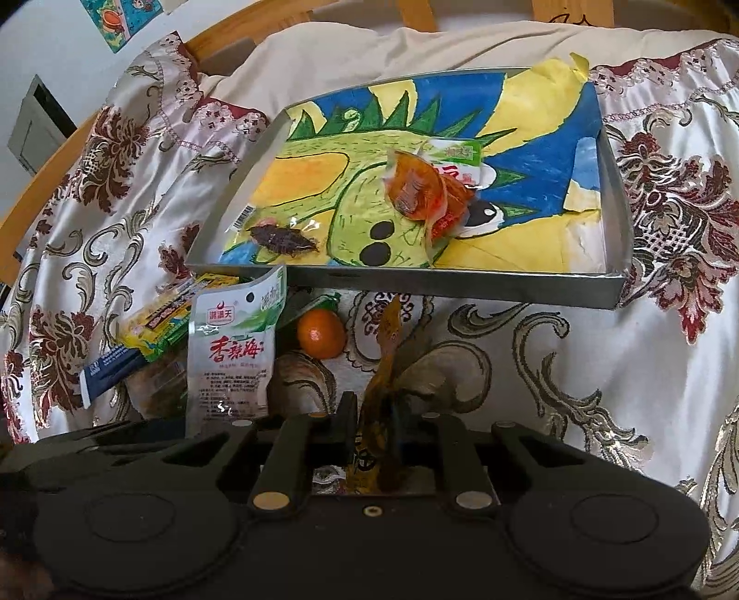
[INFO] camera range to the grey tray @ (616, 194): 16.6 centimetres
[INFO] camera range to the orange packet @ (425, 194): 19.3 centimetres
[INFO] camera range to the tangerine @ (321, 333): 21.7 centimetres
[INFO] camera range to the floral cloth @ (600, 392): 13.0 centimetres
